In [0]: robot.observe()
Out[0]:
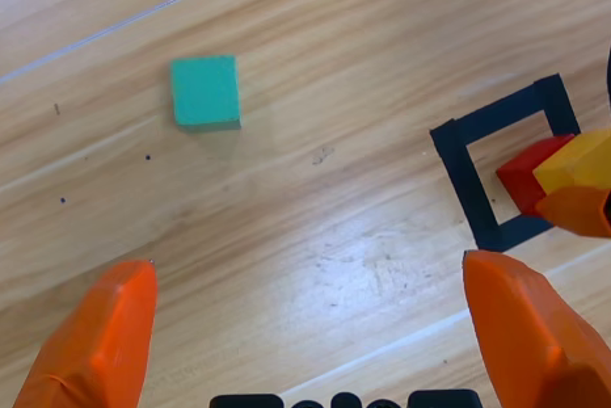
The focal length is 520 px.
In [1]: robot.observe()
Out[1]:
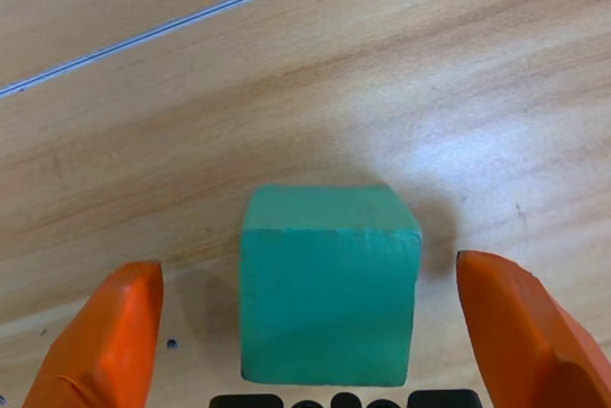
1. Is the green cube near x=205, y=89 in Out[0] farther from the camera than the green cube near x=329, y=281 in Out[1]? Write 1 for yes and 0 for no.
1
